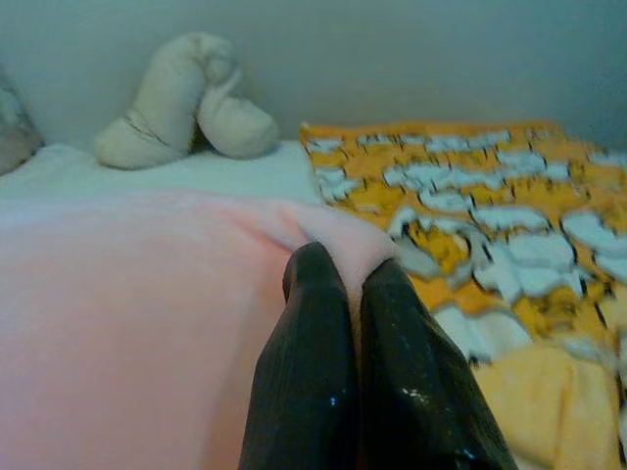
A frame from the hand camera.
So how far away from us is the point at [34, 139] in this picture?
about 1.131 meters
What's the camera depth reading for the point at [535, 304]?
about 0.467 meters
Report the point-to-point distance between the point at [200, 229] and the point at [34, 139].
about 1.280 meters
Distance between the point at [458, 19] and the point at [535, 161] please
about 0.423 meters
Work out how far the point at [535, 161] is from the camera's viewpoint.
about 0.903 meters
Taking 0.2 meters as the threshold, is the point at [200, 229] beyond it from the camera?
no
